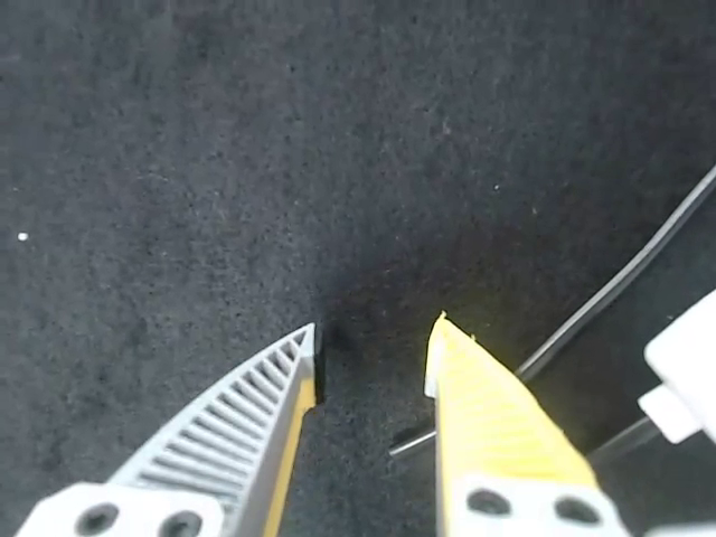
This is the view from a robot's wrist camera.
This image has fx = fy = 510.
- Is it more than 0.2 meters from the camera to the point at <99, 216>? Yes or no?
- No
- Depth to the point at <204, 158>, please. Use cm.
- 12.1 centimeters
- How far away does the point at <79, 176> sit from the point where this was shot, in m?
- 0.125 meters
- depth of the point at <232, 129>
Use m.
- 0.119 meters
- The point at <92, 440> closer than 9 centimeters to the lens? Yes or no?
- No
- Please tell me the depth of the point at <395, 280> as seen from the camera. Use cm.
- 12.3 centimeters
